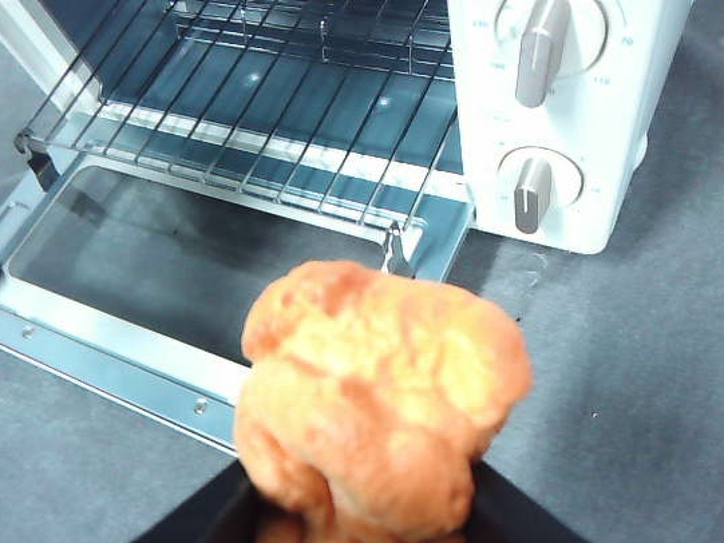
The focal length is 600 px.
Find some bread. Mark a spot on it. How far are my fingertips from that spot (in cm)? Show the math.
Where the fingertips would meet: pixel (359, 463), depth ≈ 12.3 cm
Bread: pixel (387, 380), depth ≈ 9.7 cm
Forward = object depth - fingertip depth = 9.7 - 12.3 = -2.6 cm
Right of the fingertips ≈ 0.4 cm
Down from the fingertips ≈ -2.0 cm
Total distance = √(forward² + right² + down²) = √((-2.6)² + 0.4² + (-2.0)²) = 3.3 cm
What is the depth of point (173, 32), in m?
0.45
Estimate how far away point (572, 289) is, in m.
0.33
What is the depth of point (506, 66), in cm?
22.1
